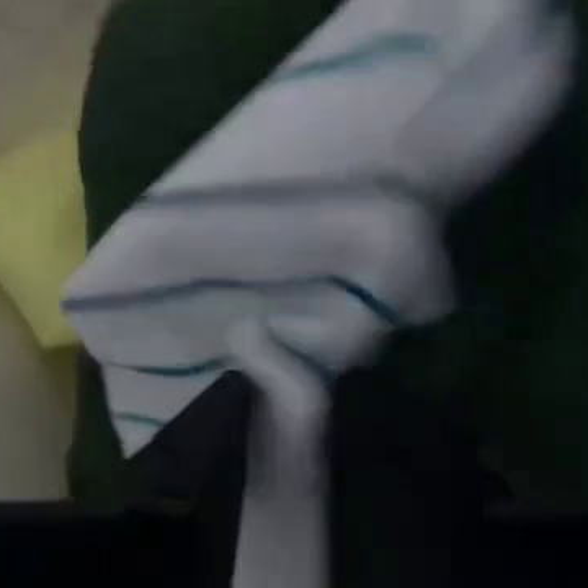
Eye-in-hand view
I need the image direction: is the yellow cloth seen at x=22, y=237 up or down from the forest green garment seen at x=538, y=327 in this shot?
up

Hey, can you tell whether the yellow cloth seen at x=22, y=237 is left or right of the gripper in this picture?
left

Hey, can you tell me whether the forest green garment seen at x=538, y=327 is to the left of the gripper? (Y/N)
N

Would a robot that picked up the yellow cloth seen at x=22, y=237 and carried it to the forest green garment seen at x=538, y=327 need to move it farther from the camera or closer to the camera?
closer

